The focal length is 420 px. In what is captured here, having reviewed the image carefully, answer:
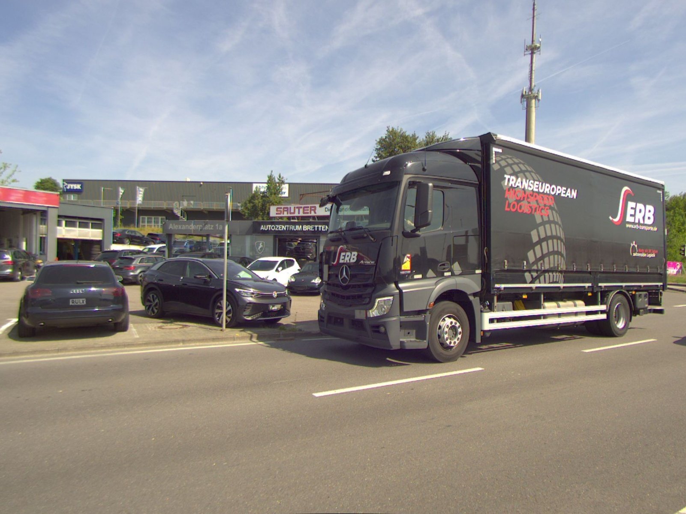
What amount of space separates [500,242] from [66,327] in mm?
9179

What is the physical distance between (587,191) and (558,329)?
337cm

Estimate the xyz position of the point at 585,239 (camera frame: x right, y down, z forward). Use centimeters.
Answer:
(537, -37, 929)

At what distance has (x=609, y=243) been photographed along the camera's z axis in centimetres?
1004

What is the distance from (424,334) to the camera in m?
6.95

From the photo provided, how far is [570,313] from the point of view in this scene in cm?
907

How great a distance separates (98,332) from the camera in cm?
848

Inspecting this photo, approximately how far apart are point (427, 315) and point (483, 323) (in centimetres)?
148

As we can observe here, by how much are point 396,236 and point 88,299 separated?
5987mm

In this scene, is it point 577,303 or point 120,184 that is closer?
point 577,303

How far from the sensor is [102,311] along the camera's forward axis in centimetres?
816

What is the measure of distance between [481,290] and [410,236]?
204 centimetres

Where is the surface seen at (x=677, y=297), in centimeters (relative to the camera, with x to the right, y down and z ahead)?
(1766, 203, 2212)

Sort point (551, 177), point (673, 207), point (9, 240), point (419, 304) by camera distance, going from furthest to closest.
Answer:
point (673, 207) > point (9, 240) > point (551, 177) > point (419, 304)

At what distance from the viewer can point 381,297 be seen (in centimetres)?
746

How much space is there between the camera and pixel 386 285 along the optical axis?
7.28 metres

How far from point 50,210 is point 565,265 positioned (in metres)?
29.1

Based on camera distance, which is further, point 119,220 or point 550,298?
point 119,220

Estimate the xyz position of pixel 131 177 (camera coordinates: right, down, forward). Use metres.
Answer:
(-36.17, -13.03, 72.75)

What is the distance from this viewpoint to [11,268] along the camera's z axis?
2157 cm

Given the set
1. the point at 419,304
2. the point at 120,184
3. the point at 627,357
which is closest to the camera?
the point at 419,304

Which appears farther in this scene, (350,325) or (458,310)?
(350,325)

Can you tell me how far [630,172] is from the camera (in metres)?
10.7
